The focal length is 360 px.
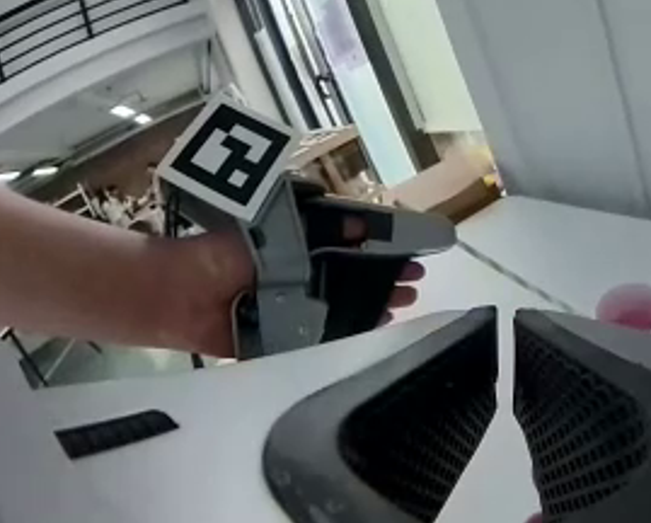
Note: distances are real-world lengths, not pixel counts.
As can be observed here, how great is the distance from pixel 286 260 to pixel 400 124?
1.613 meters

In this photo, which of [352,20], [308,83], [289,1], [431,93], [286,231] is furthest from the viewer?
[308,83]

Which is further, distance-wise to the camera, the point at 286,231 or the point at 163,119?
the point at 163,119

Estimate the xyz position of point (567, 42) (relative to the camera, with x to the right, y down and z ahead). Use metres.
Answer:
(0.369, -0.345, 0.427)

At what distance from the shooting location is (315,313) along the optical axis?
23.2 centimetres

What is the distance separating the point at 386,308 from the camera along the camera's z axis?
283mm

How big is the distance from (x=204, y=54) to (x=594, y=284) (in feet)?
17.765

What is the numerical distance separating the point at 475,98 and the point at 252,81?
3661 millimetres

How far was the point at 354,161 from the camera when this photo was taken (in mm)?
1613

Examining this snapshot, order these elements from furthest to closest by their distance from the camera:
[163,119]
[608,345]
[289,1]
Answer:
1. [163,119]
2. [289,1]
3. [608,345]

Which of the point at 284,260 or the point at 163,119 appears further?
the point at 163,119

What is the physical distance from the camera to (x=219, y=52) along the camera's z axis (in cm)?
402.7

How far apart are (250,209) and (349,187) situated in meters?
1.467

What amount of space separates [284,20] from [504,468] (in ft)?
9.900

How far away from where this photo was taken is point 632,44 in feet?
1.069

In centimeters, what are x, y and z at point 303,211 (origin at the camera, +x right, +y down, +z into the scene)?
(-1.3, -2.9, 23.3)

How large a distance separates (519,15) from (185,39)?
482.3 cm

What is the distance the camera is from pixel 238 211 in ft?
0.680

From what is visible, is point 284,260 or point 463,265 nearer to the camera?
point 284,260

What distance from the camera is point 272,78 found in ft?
12.272

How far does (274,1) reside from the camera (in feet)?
8.407

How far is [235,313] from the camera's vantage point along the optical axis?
231 mm

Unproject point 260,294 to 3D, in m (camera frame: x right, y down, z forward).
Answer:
(-0.035, 0.018, 0.222)
